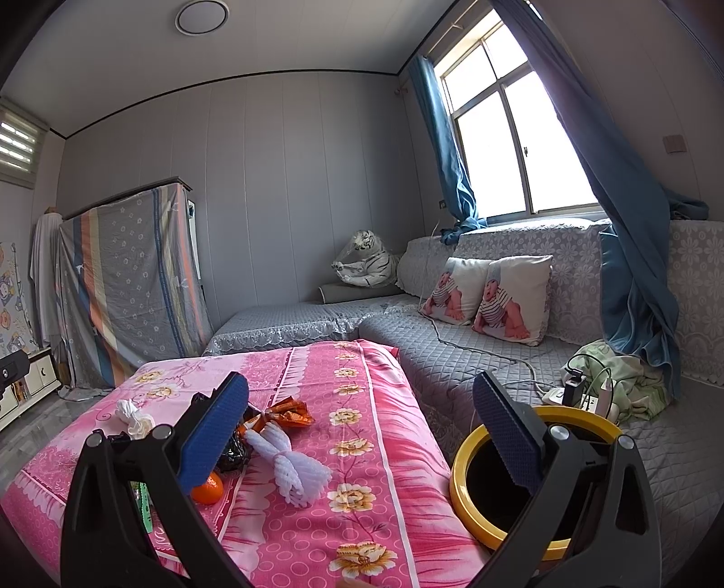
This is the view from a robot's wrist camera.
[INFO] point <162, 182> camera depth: 1.67 m.
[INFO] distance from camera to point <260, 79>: 2.21 m.
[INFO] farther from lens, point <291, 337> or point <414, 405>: Point <291, 337>.
